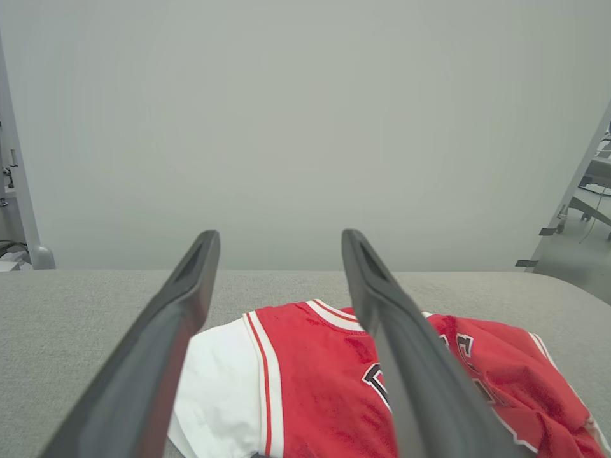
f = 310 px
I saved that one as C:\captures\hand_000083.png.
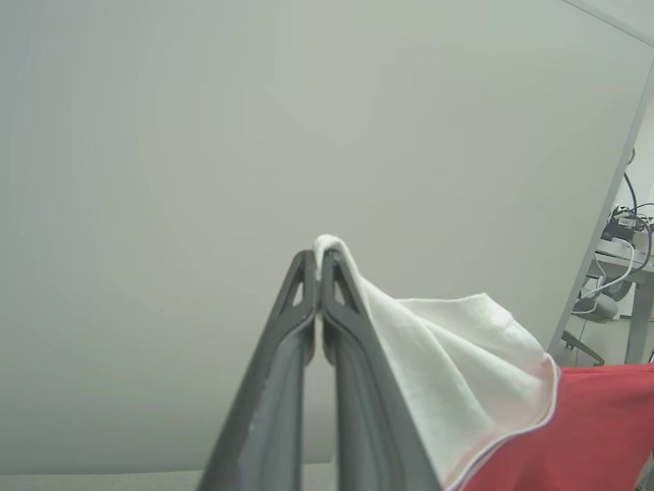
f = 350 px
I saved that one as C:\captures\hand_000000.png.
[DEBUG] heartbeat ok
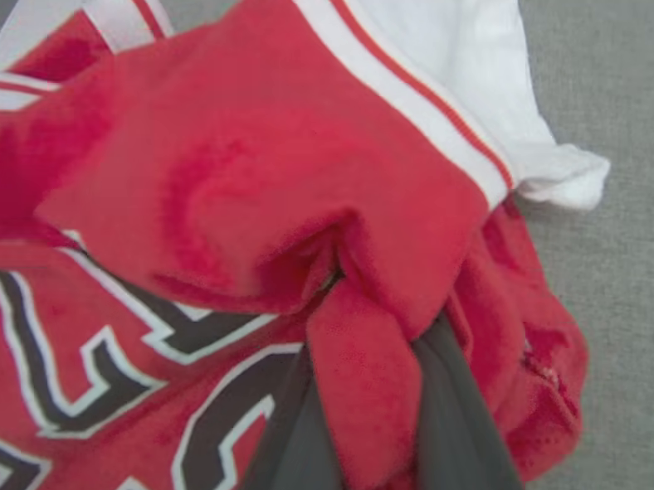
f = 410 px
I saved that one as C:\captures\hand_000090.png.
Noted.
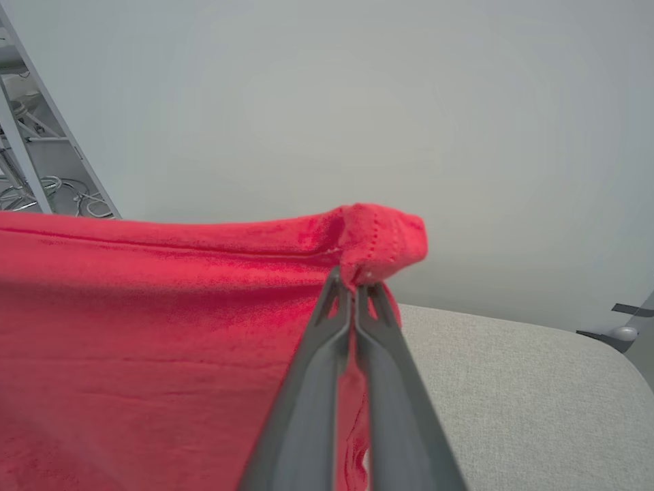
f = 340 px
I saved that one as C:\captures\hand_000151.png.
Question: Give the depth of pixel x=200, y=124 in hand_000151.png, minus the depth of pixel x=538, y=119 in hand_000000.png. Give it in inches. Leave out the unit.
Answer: -3.8

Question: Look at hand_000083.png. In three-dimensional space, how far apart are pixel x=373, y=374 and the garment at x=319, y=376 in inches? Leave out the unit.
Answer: 1.8

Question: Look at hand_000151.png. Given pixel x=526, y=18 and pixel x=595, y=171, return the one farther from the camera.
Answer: pixel x=595, y=171

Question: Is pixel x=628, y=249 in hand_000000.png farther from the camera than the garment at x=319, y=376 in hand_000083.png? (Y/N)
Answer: Y

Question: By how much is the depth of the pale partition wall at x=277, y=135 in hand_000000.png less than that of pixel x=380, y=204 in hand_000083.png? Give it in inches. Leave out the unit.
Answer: 5.5

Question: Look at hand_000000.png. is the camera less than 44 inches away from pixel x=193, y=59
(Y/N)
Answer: Y

